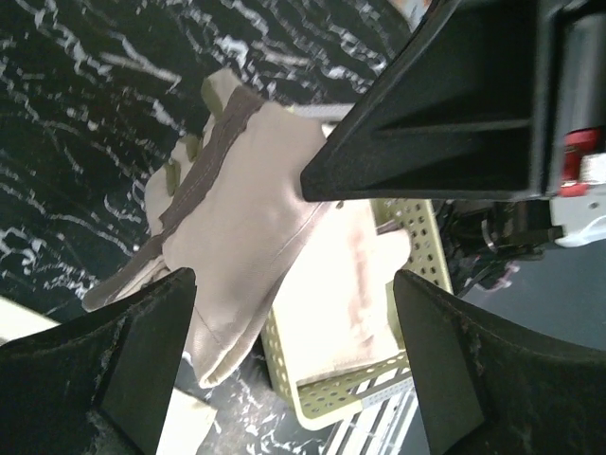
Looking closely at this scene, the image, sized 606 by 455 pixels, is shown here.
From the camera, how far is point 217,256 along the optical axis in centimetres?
17.5

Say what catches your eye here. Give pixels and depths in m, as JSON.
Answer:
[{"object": "basket", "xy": [322, 392], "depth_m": 0.366}, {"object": "held glove", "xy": [241, 190], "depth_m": 0.170}]

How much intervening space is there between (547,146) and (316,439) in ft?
1.308

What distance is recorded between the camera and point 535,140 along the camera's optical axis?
0.361 feet

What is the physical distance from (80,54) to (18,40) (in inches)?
1.99

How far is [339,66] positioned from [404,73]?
418mm

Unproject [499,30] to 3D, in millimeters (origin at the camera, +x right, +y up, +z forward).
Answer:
(63, 61, 113)

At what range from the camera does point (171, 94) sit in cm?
40.2

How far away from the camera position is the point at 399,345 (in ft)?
1.299

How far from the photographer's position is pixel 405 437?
18.03 inches

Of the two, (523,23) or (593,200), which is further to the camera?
(593,200)

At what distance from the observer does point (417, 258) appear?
435 millimetres

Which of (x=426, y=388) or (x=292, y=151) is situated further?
(x=292, y=151)

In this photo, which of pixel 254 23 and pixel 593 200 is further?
pixel 254 23

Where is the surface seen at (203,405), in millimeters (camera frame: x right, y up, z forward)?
(-90, -170, 359)

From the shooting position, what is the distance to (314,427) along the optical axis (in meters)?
0.323

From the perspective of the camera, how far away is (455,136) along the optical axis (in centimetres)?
12.8

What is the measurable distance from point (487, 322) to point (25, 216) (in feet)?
1.240
